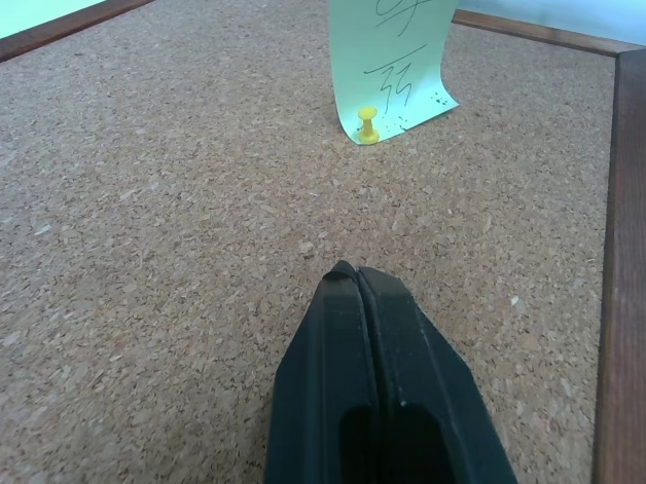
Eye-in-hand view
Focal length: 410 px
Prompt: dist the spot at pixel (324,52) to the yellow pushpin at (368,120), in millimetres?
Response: About 75 millimetres, straight-line.

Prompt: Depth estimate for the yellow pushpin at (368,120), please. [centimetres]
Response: The yellow pushpin at (368,120) sits about 14.9 centimetres away.

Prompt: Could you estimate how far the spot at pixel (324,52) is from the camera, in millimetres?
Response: Roughly 203 millimetres from the viewpoint.

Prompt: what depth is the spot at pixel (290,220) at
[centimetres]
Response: About 12.3 centimetres.

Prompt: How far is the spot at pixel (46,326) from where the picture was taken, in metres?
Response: Somewhere near 0.097 metres.

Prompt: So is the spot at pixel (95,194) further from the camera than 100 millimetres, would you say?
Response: yes

